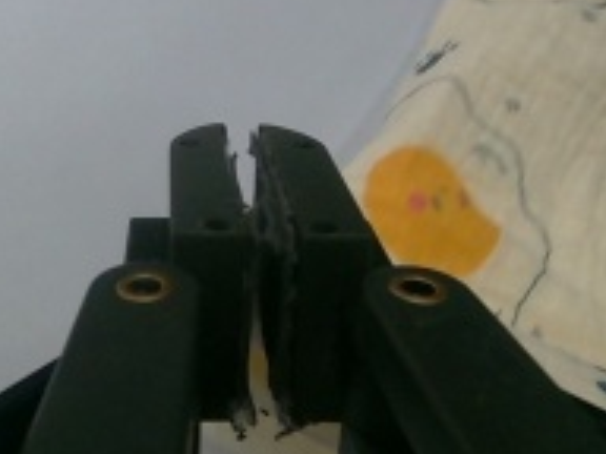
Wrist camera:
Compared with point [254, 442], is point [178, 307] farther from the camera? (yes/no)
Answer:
No
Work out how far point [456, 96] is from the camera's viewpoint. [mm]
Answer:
228 millimeters
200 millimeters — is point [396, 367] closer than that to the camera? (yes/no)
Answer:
Yes
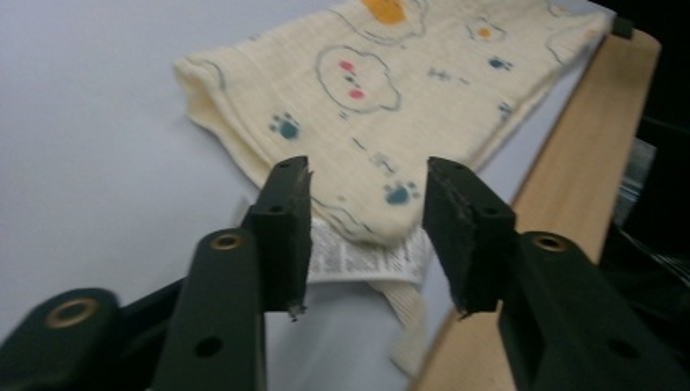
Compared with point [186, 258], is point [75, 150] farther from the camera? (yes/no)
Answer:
Yes
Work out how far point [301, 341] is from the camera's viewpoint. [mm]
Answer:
122 millimeters
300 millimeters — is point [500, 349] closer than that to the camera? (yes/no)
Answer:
Yes
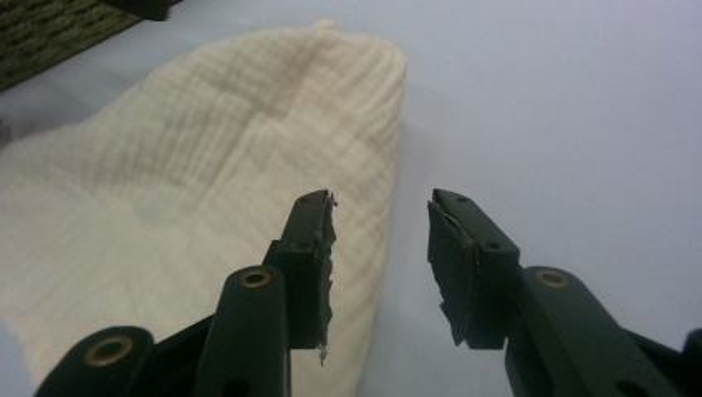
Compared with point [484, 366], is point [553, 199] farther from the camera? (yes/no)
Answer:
Yes
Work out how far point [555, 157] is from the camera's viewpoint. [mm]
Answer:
191 millimeters
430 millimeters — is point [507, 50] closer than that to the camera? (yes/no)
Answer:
Yes
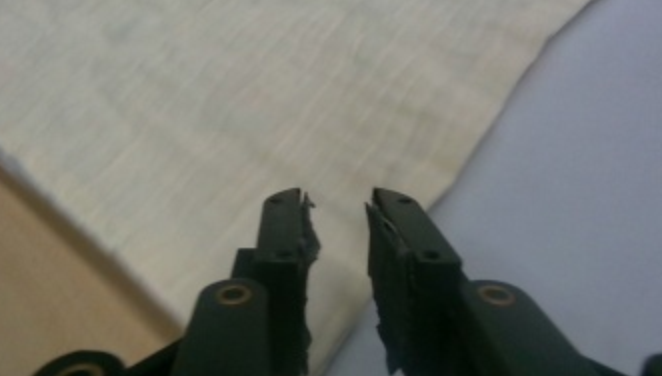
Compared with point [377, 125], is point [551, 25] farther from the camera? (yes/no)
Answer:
Yes
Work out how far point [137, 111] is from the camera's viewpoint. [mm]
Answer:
181 millimeters
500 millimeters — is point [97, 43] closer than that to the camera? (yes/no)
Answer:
Yes
